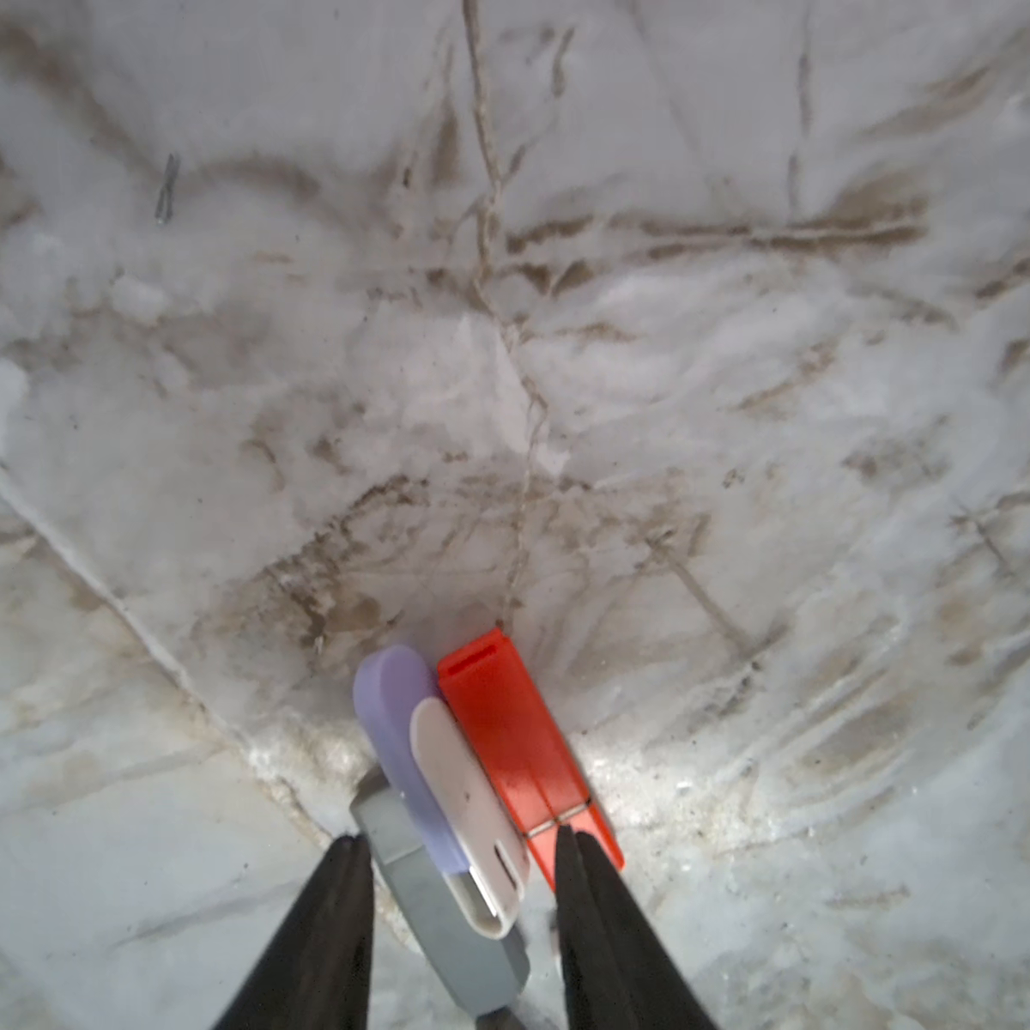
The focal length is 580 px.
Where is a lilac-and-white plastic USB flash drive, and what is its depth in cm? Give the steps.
Location: (428, 763)
Endpoints: (372, 654), (514, 921)
Size in pixels = √((514 - 372)² + (921 - 654)²) = 302 px
Real size ≈ 5.5 cm
Depth = focal length × real size / size in pixels = 580 × 5.5 / 302 = 10.6 cm
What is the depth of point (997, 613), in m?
0.12
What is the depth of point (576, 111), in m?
0.11
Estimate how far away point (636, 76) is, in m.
0.11
